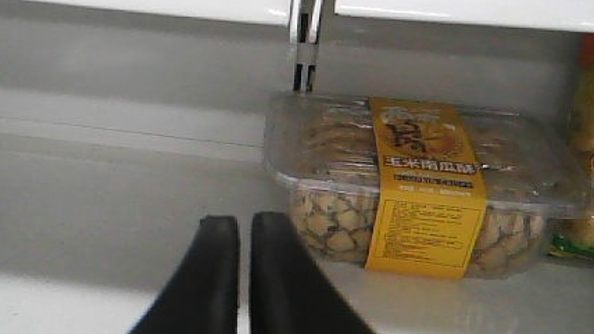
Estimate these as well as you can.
1. Approach-axis distance from fingertips to the yellow label, please. Answer in centimetres.
32 cm
2. I need to center on the yellow label. Shift left or right?
right
